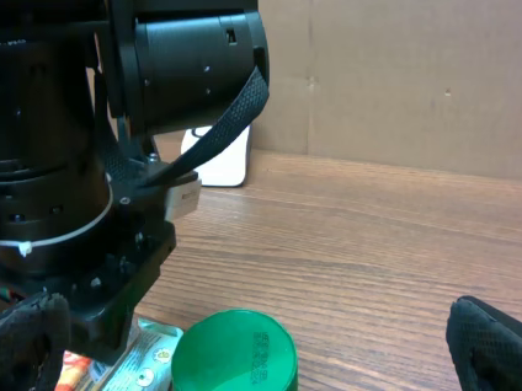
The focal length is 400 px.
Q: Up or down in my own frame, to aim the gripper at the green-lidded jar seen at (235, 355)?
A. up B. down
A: B
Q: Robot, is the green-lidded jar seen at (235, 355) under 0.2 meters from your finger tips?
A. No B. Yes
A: B
